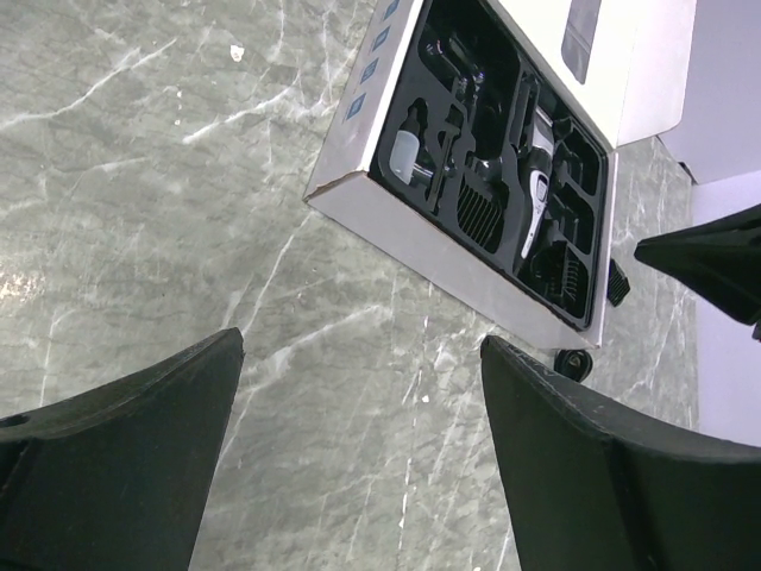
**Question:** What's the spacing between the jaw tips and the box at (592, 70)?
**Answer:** 16.3 inches

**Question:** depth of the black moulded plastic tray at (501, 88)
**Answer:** 14.7 inches

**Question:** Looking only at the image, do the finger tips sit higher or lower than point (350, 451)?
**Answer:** higher

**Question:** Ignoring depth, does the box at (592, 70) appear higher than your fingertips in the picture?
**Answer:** yes

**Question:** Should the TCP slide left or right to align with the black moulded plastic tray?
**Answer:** right

